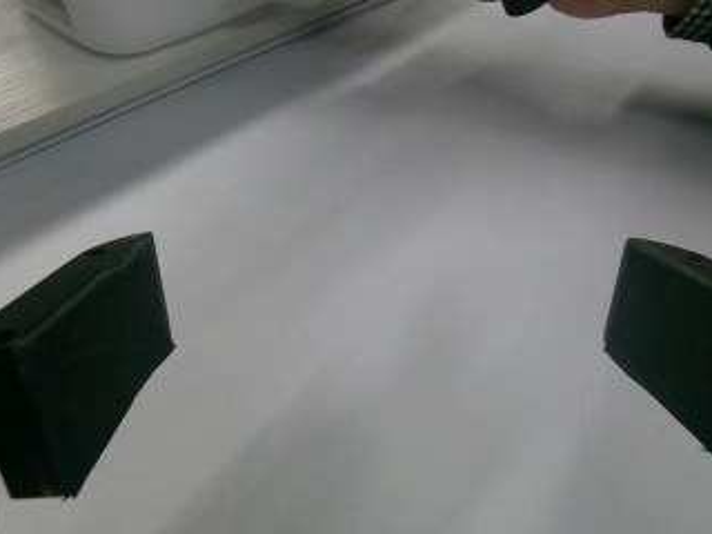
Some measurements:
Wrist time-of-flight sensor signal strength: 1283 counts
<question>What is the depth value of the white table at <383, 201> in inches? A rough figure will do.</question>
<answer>8</answer>
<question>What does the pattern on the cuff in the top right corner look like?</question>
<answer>It has a small black and white checked pattern.</answer>
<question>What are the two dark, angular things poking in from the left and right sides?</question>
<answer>They look like the jaws of the robot's gripper.</answer>
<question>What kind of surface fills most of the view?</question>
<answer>A smooth, pale white or grey surface</answer>
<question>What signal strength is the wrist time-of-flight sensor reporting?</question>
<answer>The wrist time-of-flight sensor is reporting a signal strength of 1283 counts.</answer>
